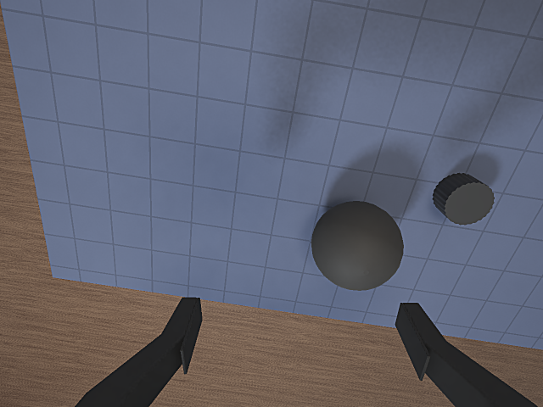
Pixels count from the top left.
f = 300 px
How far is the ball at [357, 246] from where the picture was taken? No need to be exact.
5 in

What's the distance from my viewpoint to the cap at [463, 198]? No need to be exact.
6 in

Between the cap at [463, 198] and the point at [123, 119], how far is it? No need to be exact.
7 in

